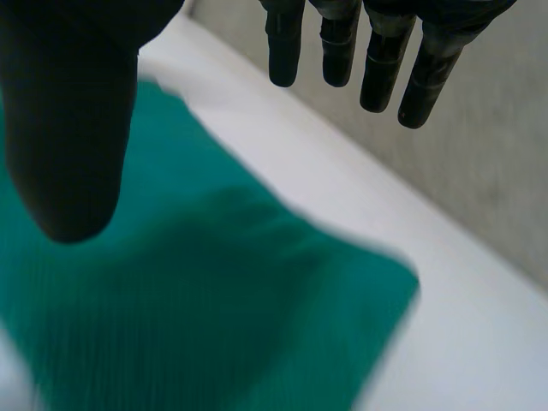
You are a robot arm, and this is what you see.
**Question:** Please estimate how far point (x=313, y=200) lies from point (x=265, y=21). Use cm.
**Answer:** They're about 47.9 cm apart.

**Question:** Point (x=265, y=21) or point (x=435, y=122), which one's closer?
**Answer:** Point (x=435, y=122) sits closer.

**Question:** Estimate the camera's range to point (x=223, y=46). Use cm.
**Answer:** Close to 74.5 cm.

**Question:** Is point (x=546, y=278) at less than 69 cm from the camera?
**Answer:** yes

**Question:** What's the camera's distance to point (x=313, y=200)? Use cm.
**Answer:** Around 44.4 cm.

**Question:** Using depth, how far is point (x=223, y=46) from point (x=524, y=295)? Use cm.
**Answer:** It's about 72.5 cm.

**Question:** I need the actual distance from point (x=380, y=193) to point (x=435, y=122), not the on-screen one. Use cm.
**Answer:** My estimate is 16.0 cm.

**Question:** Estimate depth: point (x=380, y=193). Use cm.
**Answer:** Around 53.3 cm.

